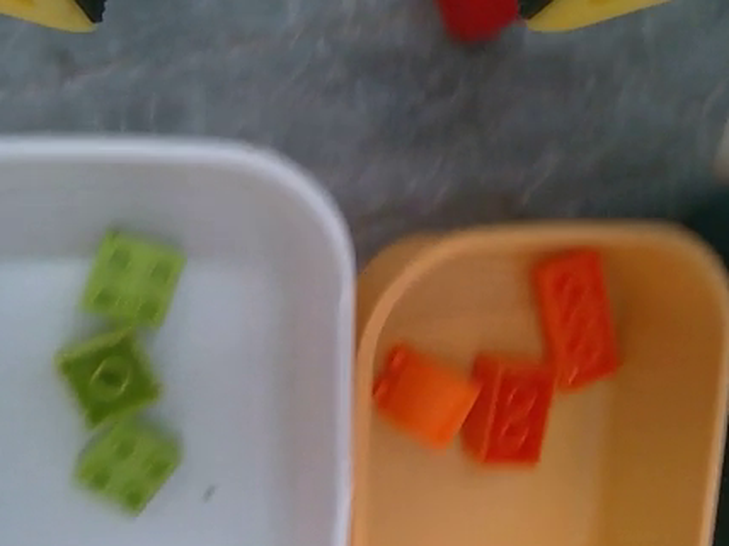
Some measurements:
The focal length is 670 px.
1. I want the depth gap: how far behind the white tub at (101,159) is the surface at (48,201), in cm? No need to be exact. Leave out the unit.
5
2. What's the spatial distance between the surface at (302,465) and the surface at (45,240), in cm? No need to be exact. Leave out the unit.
15
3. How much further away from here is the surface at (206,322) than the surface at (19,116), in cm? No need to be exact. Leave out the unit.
4
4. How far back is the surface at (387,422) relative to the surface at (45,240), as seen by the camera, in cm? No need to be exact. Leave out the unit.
6
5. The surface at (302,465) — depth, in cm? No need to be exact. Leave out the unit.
30
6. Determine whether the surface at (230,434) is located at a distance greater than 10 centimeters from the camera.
Yes.
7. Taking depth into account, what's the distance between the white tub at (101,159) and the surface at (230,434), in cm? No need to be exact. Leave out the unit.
15
